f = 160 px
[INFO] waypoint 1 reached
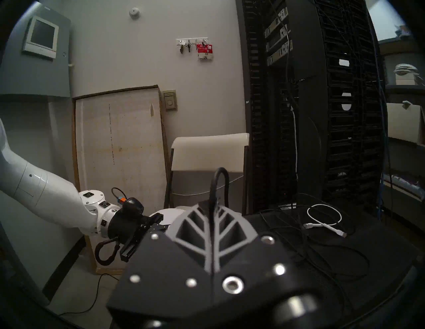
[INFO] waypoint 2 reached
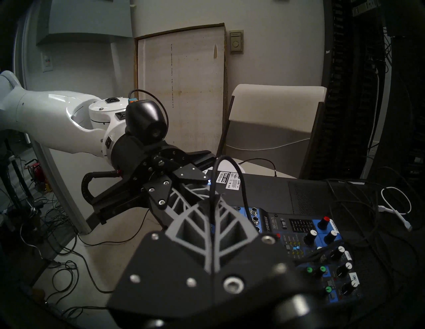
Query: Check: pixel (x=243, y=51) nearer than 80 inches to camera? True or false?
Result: true
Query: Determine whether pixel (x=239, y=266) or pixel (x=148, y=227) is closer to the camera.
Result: pixel (x=239, y=266)
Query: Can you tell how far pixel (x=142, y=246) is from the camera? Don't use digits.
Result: three inches
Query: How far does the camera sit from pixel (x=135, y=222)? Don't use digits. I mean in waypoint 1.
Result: thirteen inches
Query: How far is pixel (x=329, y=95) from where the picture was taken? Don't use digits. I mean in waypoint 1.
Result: sixteen inches
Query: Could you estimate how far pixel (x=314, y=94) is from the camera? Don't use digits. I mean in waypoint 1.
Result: eighteen inches
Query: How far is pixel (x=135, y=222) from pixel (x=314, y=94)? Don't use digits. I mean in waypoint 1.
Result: twenty-four inches
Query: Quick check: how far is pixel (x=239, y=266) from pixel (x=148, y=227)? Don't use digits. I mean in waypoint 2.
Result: forty-seven inches
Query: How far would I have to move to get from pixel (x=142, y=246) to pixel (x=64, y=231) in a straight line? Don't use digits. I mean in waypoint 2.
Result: fifty-eight inches
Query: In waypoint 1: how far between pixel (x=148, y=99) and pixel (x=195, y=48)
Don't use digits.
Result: nineteen inches
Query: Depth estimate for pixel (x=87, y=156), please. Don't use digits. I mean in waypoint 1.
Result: thirty-nine inches
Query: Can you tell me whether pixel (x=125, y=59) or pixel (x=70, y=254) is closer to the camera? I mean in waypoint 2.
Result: pixel (x=70, y=254)
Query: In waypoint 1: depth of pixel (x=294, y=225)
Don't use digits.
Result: fifteen inches
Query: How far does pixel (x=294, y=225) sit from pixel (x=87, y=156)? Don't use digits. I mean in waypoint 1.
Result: forty-eight inches
